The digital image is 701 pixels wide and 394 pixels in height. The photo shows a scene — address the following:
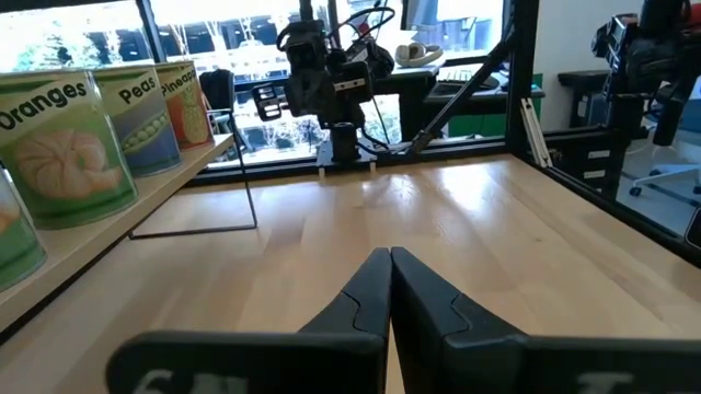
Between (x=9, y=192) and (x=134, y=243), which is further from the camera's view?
(x=134, y=243)

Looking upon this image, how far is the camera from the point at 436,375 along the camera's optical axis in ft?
0.205

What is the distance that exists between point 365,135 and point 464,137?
281 mm

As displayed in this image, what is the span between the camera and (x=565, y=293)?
0.344 metres

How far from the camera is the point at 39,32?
121.62 inches

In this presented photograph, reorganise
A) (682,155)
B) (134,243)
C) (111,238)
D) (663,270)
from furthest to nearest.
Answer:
(682,155) > (134,243) > (663,270) > (111,238)

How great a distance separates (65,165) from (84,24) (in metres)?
3.893

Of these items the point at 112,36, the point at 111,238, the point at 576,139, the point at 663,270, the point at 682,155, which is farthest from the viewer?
the point at 112,36

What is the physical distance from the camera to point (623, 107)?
736mm

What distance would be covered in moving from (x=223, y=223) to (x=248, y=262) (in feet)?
0.474

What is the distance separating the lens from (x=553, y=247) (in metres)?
0.418

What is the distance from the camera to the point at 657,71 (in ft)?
1.510

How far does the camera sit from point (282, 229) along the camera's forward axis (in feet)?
1.758

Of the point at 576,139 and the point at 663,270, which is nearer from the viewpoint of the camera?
the point at 663,270

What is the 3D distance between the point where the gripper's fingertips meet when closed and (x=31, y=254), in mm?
199

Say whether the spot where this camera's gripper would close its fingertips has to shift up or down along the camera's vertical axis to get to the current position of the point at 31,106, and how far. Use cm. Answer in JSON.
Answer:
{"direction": "up", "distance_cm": 7.6}

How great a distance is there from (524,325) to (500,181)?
362 mm

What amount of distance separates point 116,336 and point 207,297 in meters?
0.090

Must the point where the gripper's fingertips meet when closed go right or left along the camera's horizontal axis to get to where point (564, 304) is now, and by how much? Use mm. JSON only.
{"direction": "right", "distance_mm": 188}

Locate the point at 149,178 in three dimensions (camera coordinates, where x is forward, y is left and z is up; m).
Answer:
(0.330, 0.191, 0.020)

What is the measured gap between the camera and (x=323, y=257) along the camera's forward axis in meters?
0.450

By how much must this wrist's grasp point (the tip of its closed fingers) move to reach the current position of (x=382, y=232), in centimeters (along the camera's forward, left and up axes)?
(38.4, -3.0, -2.5)

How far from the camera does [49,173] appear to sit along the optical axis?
226mm

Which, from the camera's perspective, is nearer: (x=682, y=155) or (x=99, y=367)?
(x=99, y=367)

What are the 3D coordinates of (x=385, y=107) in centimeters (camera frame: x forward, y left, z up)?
(119.2, -10.5, 31.2)

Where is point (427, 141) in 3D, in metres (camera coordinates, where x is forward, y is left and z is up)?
(0.751, -0.157, 0.125)

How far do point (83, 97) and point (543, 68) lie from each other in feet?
12.273
